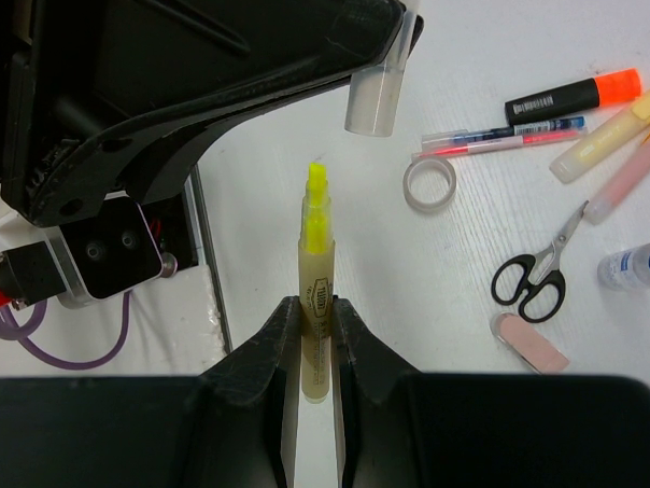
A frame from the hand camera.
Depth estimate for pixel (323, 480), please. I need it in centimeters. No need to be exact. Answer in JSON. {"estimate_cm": 41}
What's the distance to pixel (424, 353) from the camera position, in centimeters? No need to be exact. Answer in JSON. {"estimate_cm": 40}
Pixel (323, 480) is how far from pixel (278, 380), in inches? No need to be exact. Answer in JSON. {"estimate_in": 15}
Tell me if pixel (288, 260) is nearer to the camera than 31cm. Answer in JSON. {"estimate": false}
